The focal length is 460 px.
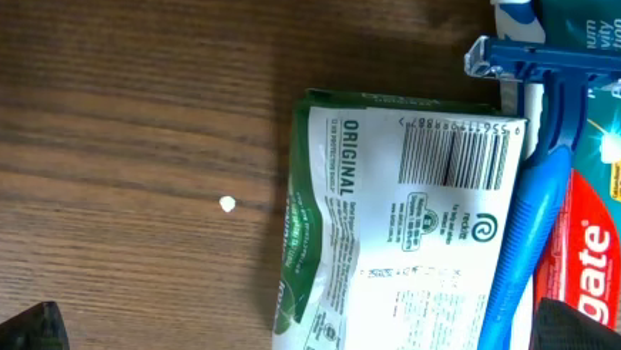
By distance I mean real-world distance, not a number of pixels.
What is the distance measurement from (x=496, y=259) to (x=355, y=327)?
1.58 inches

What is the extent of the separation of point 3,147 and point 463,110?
0.440 ft

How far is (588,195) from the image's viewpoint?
0.414ft

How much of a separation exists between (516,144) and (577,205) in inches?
1.20

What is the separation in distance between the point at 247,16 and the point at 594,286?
0.400 feet

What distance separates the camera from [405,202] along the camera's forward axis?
4.47 inches

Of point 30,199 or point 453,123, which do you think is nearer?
point 453,123

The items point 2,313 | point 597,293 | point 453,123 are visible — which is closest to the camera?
point 453,123

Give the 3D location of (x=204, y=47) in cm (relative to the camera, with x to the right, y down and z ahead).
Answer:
(-3.1, -3.7, 13.0)

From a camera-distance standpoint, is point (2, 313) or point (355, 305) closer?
point (355, 305)

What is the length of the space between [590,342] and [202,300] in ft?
0.365

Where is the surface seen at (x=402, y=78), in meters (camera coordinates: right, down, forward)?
(0.026, -0.028, 0.134)

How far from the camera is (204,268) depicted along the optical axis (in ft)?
0.492

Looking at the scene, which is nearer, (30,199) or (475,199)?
(475,199)

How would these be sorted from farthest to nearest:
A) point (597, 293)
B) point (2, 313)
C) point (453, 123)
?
1. point (2, 313)
2. point (597, 293)
3. point (453, 123)

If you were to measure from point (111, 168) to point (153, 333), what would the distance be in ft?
0.194

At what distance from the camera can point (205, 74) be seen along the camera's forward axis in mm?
132

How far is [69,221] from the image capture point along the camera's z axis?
0.144m

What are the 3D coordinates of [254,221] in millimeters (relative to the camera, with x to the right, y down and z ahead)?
(-18, 14, 146)

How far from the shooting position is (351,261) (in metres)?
0.117

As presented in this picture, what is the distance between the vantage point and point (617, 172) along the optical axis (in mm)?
125

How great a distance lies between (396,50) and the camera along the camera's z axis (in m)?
0.132

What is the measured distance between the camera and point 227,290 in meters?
0.152
